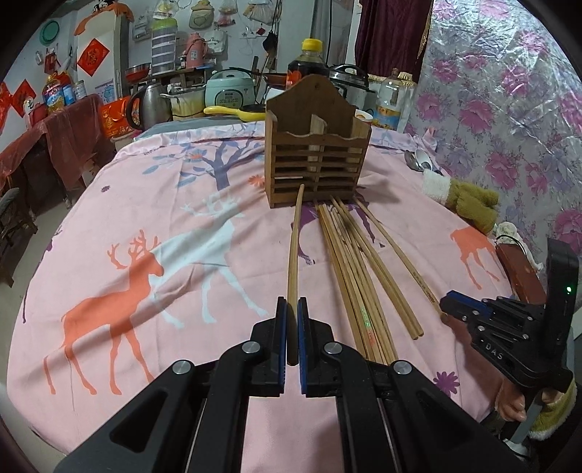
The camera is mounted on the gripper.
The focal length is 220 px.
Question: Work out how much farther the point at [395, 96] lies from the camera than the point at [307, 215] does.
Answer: The point at [395, 96] sits 350 mm further back.

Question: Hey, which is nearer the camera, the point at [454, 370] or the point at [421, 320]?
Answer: I'd say the point at [454, 370].

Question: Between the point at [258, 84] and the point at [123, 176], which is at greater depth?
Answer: The point at [258, 84] is further.

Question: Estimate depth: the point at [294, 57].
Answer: 1612 mm or so.

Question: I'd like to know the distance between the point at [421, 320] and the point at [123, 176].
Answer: Estimated: 606 mm.

